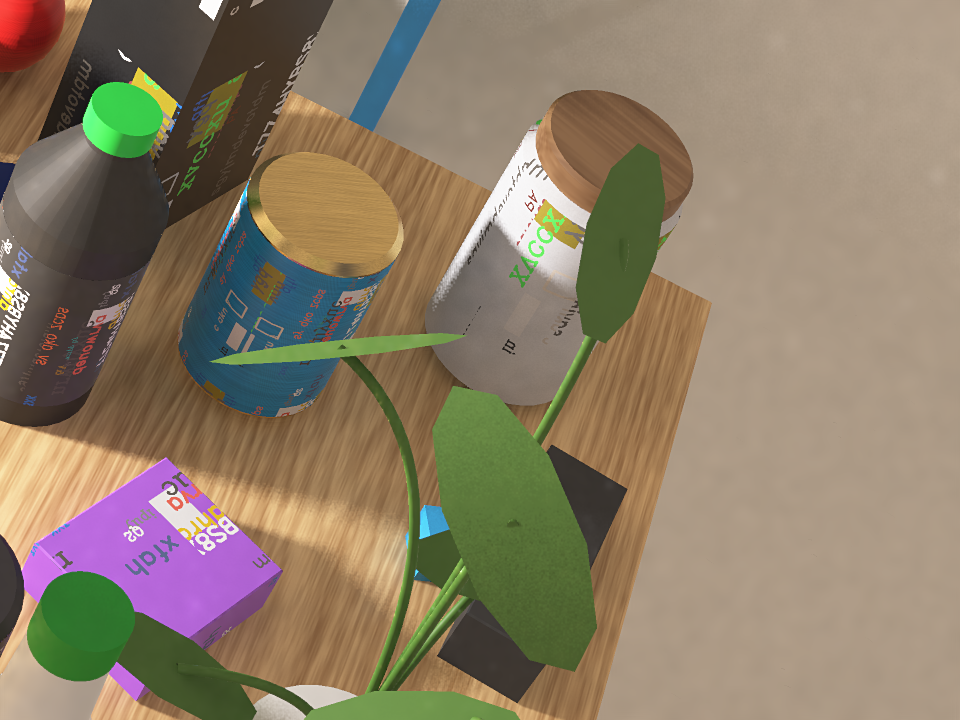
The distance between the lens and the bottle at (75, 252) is 1.05 m.
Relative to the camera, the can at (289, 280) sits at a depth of 1.11 m.
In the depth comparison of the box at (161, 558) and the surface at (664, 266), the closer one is the box at (161, 558).
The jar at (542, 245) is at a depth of 1.17 m.
